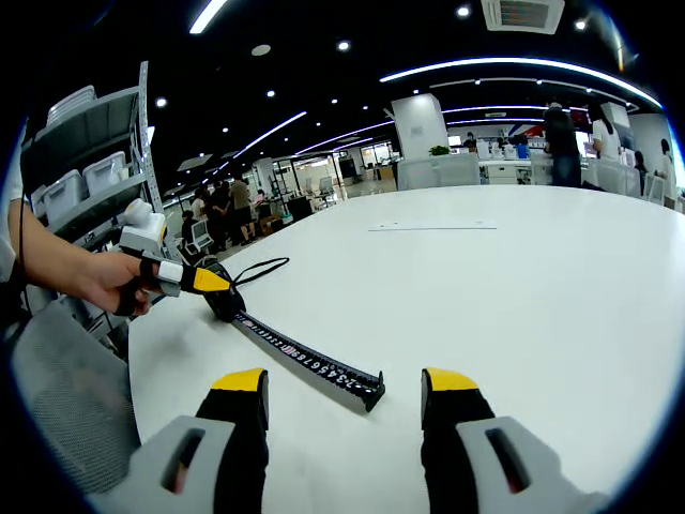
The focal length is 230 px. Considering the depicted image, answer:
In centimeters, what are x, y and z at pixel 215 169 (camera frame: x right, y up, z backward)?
(-364.0, 264.0, -516.2)

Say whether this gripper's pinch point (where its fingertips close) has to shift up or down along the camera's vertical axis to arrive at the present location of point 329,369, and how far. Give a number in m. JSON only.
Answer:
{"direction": "down", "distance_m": 0.024}

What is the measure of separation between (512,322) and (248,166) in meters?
6.582

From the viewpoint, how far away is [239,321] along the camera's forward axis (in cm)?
28.4

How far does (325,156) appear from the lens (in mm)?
5239

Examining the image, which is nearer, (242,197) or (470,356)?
(470,356)

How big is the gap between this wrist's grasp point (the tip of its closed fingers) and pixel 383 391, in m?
0.045

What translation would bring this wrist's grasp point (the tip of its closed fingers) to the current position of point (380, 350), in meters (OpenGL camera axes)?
(0.027, -0.016, -0.066)

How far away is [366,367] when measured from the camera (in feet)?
0.580

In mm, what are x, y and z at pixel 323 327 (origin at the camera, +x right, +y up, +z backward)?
(-25, -70, -243)

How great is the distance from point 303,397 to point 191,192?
22.049 feet

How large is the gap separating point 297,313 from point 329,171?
559.2 centimetres

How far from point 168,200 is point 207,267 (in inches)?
255.54

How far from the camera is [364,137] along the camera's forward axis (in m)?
5.146

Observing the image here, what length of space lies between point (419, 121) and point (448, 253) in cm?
534.7

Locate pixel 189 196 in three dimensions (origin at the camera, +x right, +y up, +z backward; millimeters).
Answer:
(-4290, 1863, -4941)

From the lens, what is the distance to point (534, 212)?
0.397 m

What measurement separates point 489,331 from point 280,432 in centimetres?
19.5

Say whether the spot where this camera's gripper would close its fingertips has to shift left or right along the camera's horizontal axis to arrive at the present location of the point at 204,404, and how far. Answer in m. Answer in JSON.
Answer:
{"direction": "left", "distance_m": 0.060}

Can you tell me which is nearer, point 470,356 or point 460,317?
point 470,356

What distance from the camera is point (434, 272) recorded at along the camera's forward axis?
289 mm

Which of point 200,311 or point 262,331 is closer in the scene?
point 262,331

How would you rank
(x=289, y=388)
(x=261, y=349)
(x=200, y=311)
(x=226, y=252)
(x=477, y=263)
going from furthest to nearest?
(x=226, y=252)
(x=200, y=311)
(x=477, y=263)
(x=261, y=349)
(x=289, y=388)

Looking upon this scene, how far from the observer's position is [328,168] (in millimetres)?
5309

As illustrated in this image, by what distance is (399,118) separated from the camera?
14.415ft

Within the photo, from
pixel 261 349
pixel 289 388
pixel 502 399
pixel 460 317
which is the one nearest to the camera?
pixel 502 399

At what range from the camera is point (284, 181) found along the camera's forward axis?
536.6 cm
